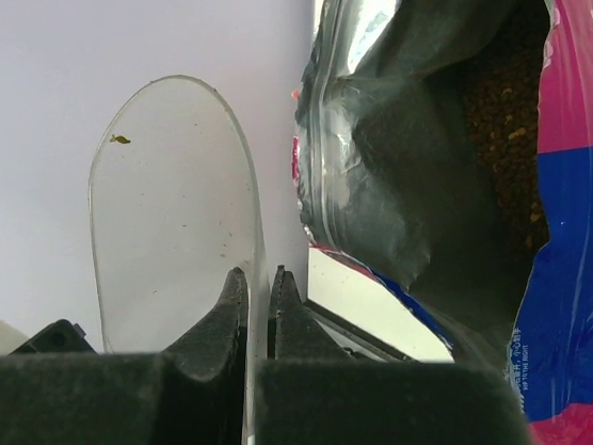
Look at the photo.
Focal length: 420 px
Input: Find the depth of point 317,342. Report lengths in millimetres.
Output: 85 mm
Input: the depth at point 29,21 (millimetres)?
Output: 556 mm
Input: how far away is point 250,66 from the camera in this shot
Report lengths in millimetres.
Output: 739 mm
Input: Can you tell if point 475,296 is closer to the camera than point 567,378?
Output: no
